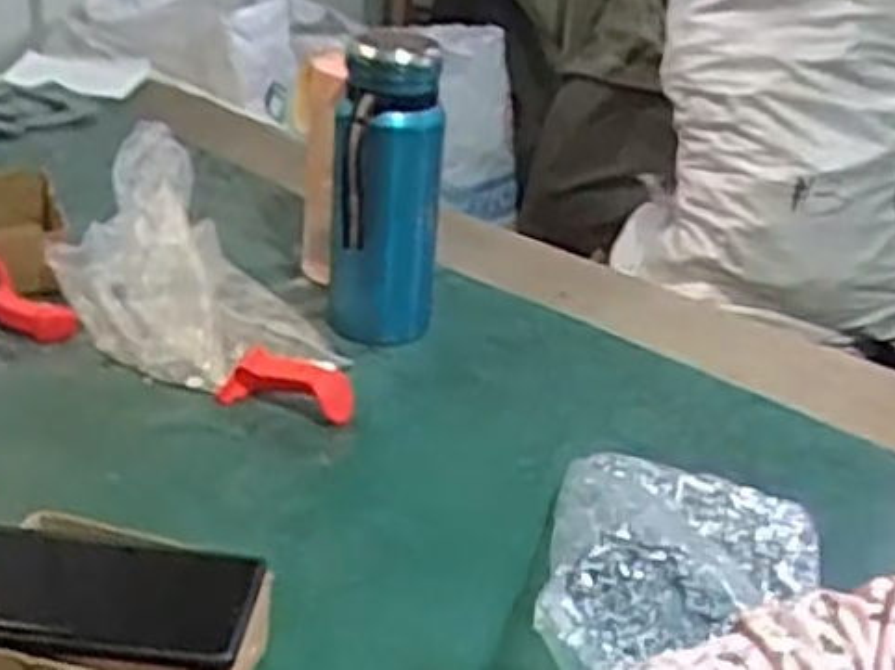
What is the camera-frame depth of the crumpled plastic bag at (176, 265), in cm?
80.4
